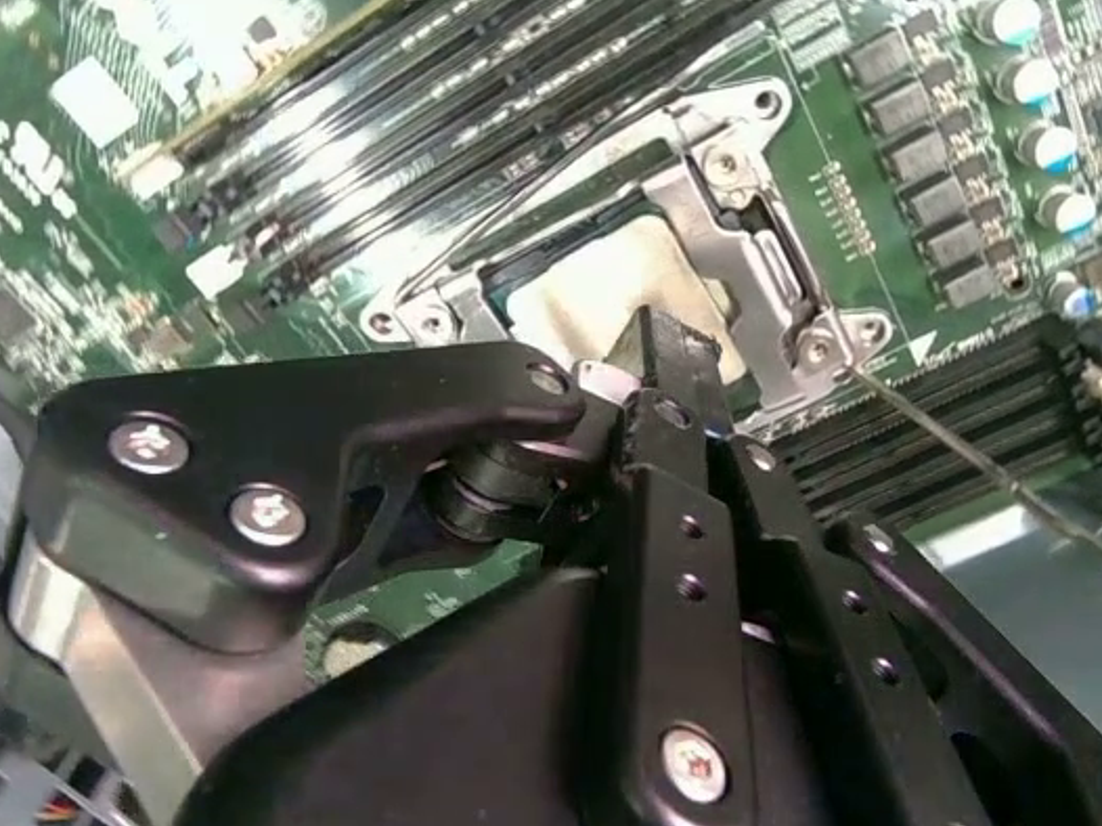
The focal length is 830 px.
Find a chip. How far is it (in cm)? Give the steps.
Location: (874, 61)
Edge pixels: (852, 74), (906, 45)
Span in the image = √((906 − 852)² + (74 − 45)²) = 61 px
Actual span ≈ 1.1 cm
Depth = focal length × actual span ÷ span in the image = 830 × 1.1 ÷ 61 = 15.0 cm
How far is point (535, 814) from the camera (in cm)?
6.2
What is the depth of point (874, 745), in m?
0.076
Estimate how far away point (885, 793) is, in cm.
7.2
